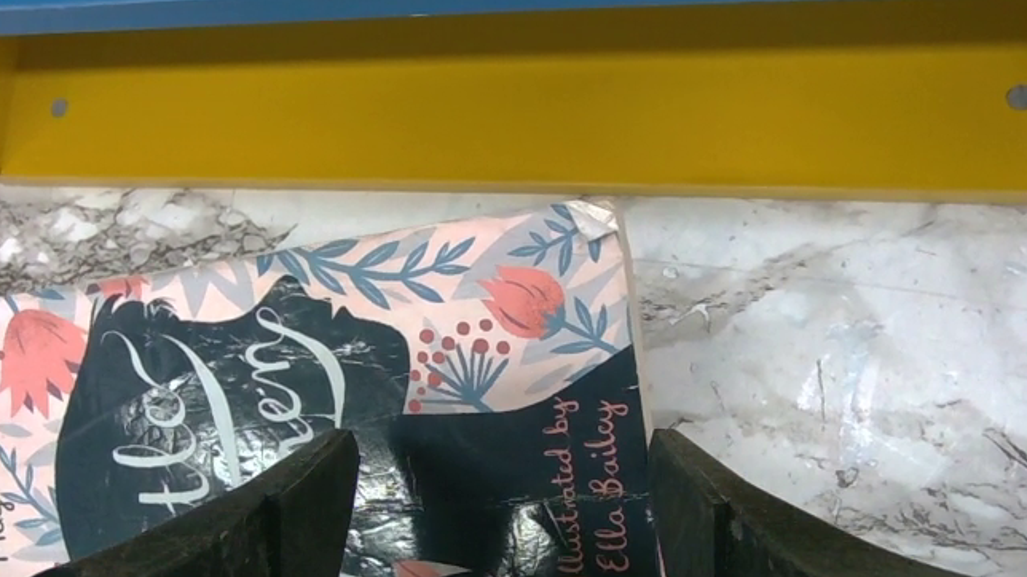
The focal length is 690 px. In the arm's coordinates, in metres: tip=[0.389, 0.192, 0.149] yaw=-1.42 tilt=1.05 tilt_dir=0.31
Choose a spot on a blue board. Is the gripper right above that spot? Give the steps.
Blue board: pixel (212, 0)
Going straight down, the gripper lands at: (508, 443)
Error right in the image ≈ -0.071 m
Error up in the image ≈ 0.110 m
Image right, in the arm's axes = (cos(yaw), sin(yaw)) = (cos(-1.42), sin(-1.42)) = (0.150, -0.989)
Image up, in the arm's axes = (-sin(yaw), cos(yaw)) = (0.989, 0.150)
Move = error right · image right + error up · image up = -0.071 · (0.150, -0.989) + 0.110 · (0.989, 0.150) = (0.098, 0.087) m
Goal = tip + move = (0.389, 0.192) + (0.098, 0.087) = (0.487, 0.279) m
Length of the move = √(0.098² + 0.087²) = 0.131 m
Lined up (within 0.02 m)? 0.131 ≥ 0.02, so no
